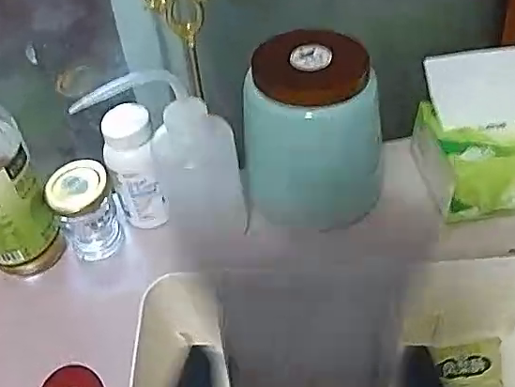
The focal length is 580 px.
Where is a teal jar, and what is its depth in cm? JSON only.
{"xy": [311, 136], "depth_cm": 39.7}
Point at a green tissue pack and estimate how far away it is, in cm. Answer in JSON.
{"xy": [497, 164], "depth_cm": 43.1}
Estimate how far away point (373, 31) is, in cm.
49.3
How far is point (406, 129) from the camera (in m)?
0.578
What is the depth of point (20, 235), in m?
0.411
